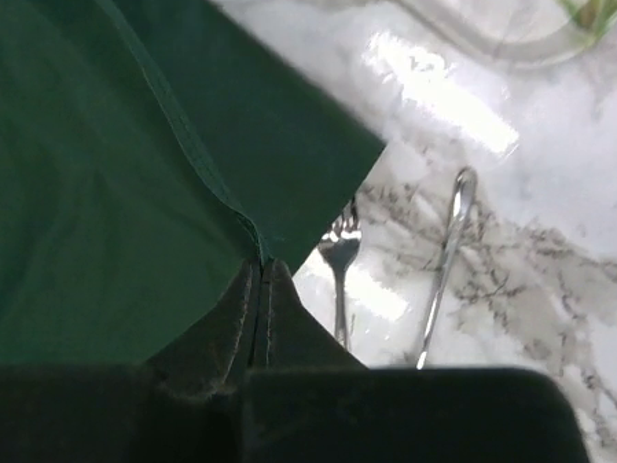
**Question:** the depth at the spot at (494,285), in centimetres? Spell it out.
**Answer:** thirty centimetres

**Question:** What's the depth to the spot at (481,333), in centimetres? Spell it out.
**Answer:** thirty-one centimetres

**Question:** What is the distance between the camera and the spot at (496,285), in centimetres? Spell it out.
**Answer:** thirty centimetres

**Question:** Depth to the spot at (264,47), please. In centimetres, please. Spell it out.
**Answer:** twenty-seven centimetres

**Question:** Depth to the spot at (243,144), please. In centimetres, please. Spell it out.
**Answer:** twenty-eight centimetres

